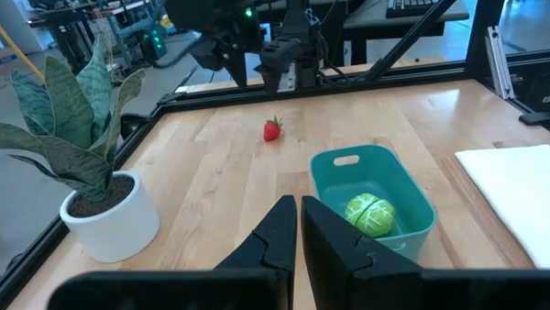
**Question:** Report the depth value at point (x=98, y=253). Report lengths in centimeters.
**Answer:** 35.4 centimeters

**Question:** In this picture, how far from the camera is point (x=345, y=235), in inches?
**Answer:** 2.9 inches

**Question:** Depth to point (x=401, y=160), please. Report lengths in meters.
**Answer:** 0.449 meters

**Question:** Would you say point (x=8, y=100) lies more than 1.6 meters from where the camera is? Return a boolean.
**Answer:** true

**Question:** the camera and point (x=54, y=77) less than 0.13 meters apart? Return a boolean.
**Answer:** false

